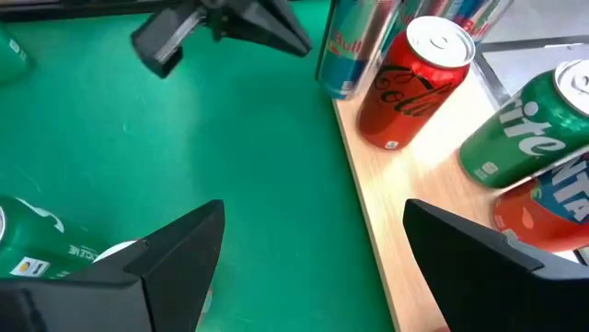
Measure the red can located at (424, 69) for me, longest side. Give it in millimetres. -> The longest side of the red can located at (424, 69) is approximately 126mm.
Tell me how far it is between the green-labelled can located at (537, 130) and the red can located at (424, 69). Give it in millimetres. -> In the real scene, the green-labelled can located at (537, 130) and the red can located at (424, 69) are separated by 110mm, point to point.
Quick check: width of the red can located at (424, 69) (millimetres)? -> To fit around the red can located at (424, 69), the fingers should spread 60mm.
